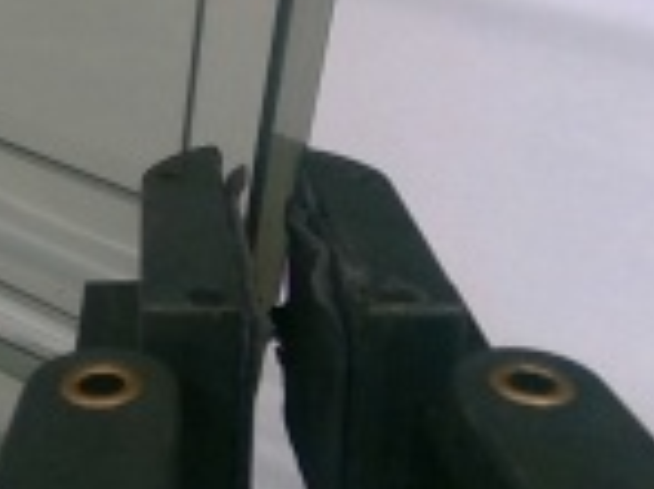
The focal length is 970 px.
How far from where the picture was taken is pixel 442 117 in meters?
0.188

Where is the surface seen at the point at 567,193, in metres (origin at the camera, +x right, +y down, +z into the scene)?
(0.041, -0.009, 0.178)

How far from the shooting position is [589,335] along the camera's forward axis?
0.159 m

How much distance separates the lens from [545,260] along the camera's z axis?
0.169 meters

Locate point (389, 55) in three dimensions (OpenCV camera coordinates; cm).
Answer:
(1.2, -3.9, 19.9)

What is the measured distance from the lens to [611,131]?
189 millimetres

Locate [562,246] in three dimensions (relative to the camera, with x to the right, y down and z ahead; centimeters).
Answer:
(3.9, 0.0, 17.1)

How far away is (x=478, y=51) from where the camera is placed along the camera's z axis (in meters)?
0.201

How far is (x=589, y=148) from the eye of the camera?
185 mm

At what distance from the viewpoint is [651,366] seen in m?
0.157

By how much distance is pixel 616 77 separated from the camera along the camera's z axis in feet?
0.650

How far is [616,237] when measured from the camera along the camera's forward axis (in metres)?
0.172
